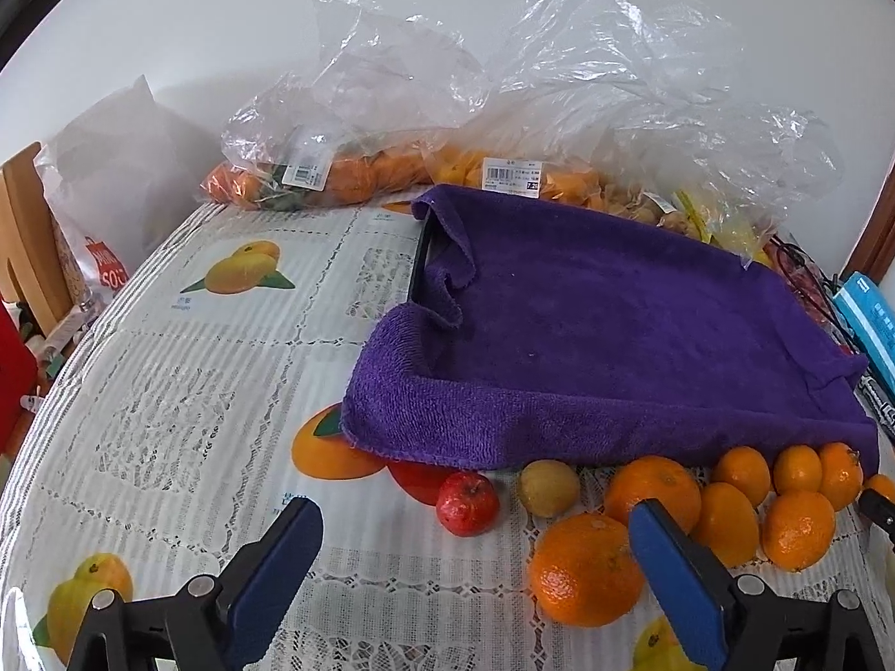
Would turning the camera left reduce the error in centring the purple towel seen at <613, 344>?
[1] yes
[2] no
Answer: 2
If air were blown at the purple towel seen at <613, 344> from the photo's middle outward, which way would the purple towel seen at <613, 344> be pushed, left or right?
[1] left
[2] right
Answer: 2
